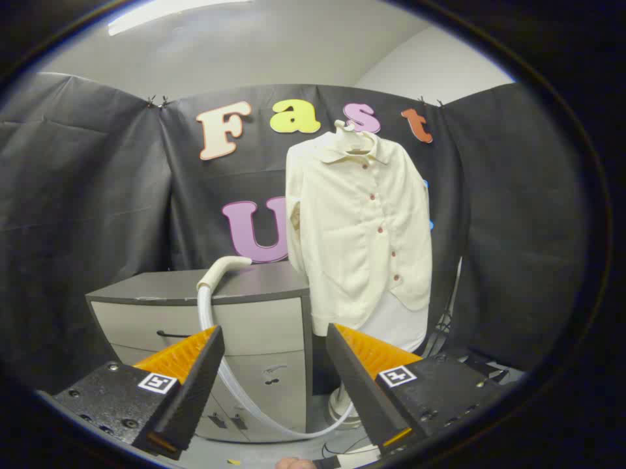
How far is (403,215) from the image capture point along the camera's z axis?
1.842 ft

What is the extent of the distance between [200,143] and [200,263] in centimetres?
60.8

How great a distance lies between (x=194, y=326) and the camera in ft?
1.044

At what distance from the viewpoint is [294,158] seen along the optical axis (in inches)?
21.47

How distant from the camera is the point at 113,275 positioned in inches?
18.40

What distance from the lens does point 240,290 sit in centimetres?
36.9

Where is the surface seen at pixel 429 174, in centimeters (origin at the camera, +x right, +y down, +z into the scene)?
(64.9, -37.1, 100.3)

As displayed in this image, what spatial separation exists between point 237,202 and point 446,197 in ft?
3.461

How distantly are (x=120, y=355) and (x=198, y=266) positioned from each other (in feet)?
1.828

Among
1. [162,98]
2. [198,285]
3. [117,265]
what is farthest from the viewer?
[162,98]

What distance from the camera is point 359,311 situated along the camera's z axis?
51.1cm

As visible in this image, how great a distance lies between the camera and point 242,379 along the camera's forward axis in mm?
358

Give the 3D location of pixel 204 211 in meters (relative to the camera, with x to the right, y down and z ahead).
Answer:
(-0.445, -0.116, 0.801)

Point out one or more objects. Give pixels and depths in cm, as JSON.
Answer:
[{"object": "shirt", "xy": [360, 235], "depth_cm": 53.0}]

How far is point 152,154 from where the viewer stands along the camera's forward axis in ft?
2.142

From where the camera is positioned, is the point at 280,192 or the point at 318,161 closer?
the point at 318,161

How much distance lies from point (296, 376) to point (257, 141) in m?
0.965

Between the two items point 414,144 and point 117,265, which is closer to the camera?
point 117,265
